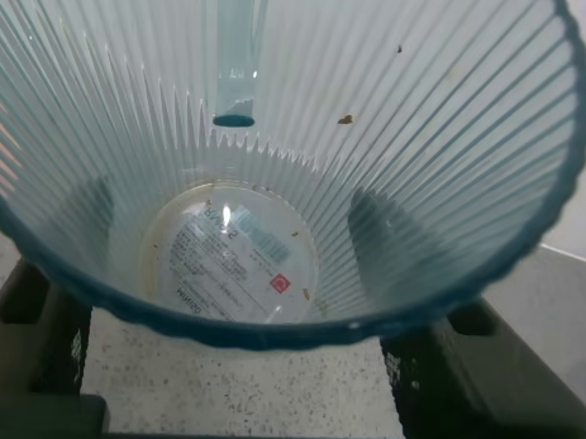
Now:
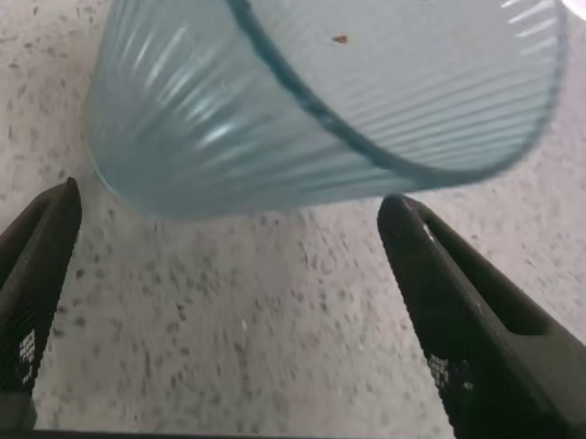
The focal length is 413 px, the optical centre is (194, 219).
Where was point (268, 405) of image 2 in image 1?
out of view
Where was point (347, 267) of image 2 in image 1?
[264, 408]
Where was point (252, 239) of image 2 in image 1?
[192, 398]
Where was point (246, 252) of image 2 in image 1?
[189, 407]
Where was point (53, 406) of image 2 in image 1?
out of view
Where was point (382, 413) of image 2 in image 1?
out of view
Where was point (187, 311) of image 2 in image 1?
out of view
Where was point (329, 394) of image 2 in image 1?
out of view
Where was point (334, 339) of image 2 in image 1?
out of view
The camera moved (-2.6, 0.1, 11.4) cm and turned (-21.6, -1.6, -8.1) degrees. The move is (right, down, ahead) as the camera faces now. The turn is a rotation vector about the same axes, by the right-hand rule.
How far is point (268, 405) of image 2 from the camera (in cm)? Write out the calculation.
Same point in image 1: out of view, so can't triangulate
Depth ≈ 16.5 cm
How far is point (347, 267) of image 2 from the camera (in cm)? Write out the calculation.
Same point in image 1: (264, 408)
Lens distortion: small
Corrected for the turn = (264, 408) rotated by (21.6, 1.6, 8.1) degrees = (254, 249)
Parallax in x = 254 - 347 = -93 px
Pixels from centre = 254 - 194 = 60 px
Depth = (focal length * move right - pixels from centre * move ahead) / parallax = (413 * (-2.6) - 60 * 11.4) / (-93) = (-1073.8 - 684) / (-93) = -1757.8 / (-93) = 18.9 cm
